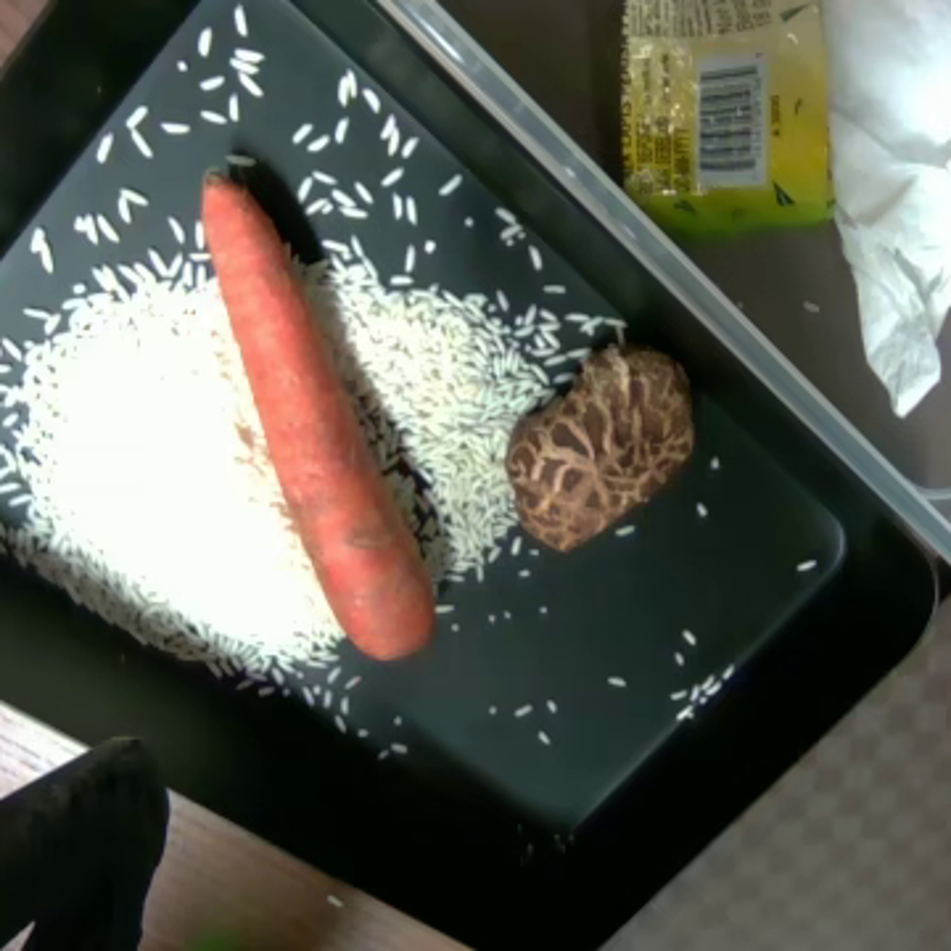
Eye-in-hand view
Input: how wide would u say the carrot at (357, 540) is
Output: Approximately 2.3cm
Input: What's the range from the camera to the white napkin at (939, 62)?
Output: Approximately 21.7cm
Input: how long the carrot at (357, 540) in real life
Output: Approximately 13.2cm
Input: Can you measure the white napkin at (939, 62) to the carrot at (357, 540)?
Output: Approximately 19.5cm
